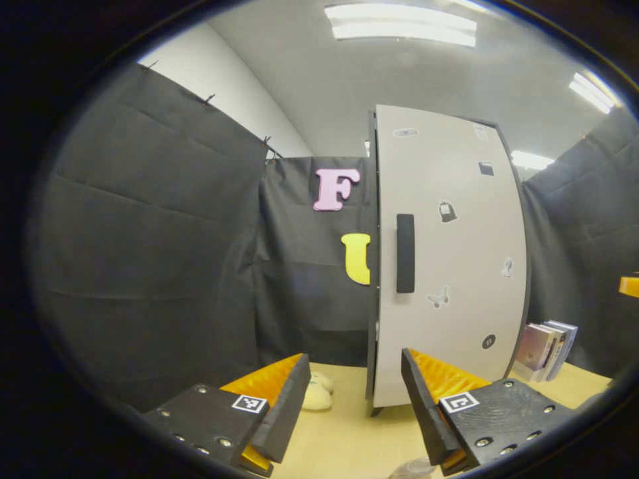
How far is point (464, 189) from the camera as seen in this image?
0.287 m

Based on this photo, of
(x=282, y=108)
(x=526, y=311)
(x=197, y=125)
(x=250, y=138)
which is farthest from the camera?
(x=282, y=108)

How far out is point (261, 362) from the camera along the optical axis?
107.3 centimetres

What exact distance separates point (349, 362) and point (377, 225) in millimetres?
1060

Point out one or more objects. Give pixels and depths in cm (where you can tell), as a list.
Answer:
- black vertical handle (404, 253): 27.9 cm
- pale round disc (413, 469)

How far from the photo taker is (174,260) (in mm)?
803

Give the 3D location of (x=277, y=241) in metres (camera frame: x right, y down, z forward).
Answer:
(-0.240, 0.015, 1.205)

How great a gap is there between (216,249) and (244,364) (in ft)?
2.387

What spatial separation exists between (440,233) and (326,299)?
0.922 metres

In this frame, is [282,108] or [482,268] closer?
[482,268]

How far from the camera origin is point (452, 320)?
0.259 metres

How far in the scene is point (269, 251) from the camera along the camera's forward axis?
121.5cm

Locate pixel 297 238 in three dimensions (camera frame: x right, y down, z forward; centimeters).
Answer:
(-12.6, -0.7, 122.4)

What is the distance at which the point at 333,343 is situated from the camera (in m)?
1.045

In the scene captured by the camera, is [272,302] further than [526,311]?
Yes

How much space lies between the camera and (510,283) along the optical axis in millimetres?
243

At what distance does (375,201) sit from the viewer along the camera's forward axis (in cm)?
32.1

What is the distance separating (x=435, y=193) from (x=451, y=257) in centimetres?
11.9
